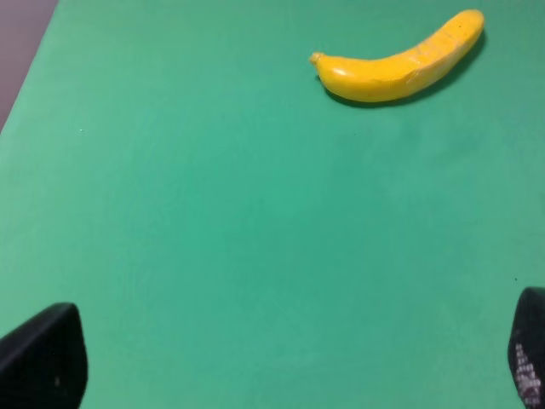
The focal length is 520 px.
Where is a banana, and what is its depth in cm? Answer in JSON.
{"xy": [394, 77], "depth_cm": 44.9}
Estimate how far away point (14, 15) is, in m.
0.547
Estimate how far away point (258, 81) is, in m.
0.486
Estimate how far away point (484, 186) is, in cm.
42.4
